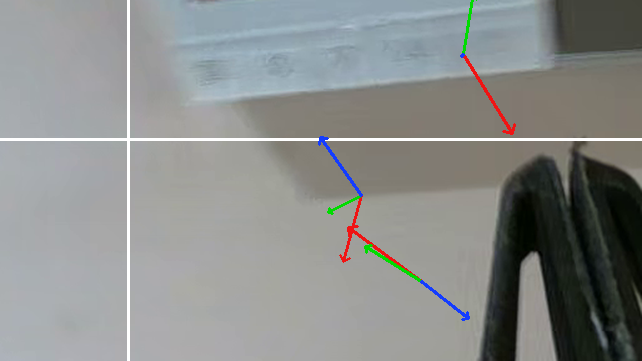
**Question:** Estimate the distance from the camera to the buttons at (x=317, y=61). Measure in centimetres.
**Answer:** Close to 17.4 cm.

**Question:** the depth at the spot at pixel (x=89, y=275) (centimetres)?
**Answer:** Somewhere near 25.8 cm.

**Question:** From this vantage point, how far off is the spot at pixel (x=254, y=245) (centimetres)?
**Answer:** The spot at pixel (x=254, y=245) sits about 23.4 cm away.

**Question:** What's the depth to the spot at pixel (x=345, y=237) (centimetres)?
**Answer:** The depth is 22.4 cm.

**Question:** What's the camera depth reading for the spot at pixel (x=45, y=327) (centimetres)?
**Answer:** Estimated at 27.9 cm.

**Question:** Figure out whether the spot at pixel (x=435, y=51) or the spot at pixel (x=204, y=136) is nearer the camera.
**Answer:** The spot at pixel (x=435, y=51) is nearer.

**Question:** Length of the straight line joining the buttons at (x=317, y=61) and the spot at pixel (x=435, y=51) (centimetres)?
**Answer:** Close to 2.5 cm.

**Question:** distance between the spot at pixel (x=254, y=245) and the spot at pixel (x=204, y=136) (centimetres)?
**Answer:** 3.7 cm or so.

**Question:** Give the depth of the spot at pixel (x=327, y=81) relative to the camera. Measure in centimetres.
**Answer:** Somewhere near 17.5 cm.

